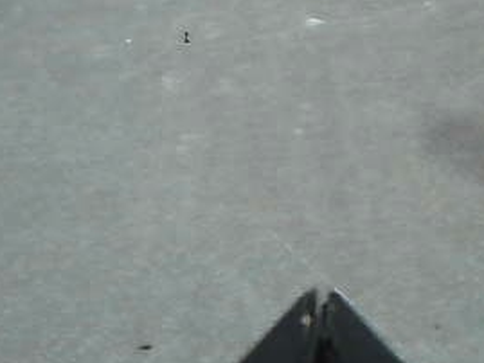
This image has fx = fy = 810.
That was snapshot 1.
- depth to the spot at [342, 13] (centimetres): 49.3
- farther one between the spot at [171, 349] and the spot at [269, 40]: spot at [269, 40]
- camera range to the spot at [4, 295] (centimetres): 31.0
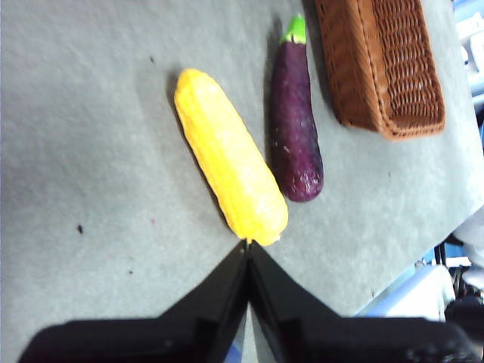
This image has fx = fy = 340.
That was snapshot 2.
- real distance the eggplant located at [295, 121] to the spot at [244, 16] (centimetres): 10.7
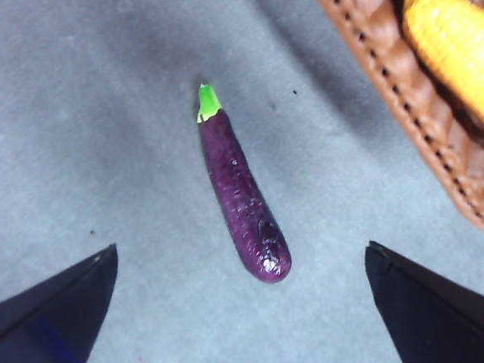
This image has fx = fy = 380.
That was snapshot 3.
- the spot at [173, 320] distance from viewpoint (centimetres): 32.1
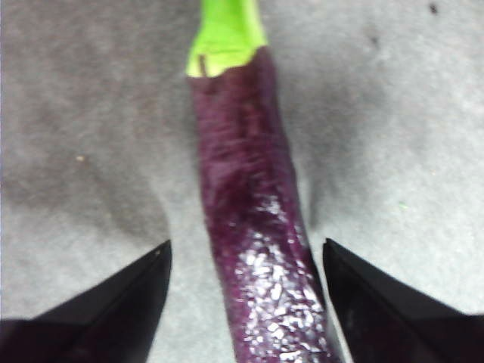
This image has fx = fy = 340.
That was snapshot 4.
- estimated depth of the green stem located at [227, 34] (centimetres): 9.8
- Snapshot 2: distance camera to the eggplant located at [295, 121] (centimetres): 28.6
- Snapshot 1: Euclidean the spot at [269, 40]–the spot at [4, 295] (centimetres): 22.6
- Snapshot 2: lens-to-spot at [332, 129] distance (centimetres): 37.9
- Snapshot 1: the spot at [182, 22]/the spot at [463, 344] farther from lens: spot at [182, 22]
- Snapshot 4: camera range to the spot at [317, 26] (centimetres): 12.6
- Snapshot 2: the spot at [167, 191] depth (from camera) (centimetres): 22.6
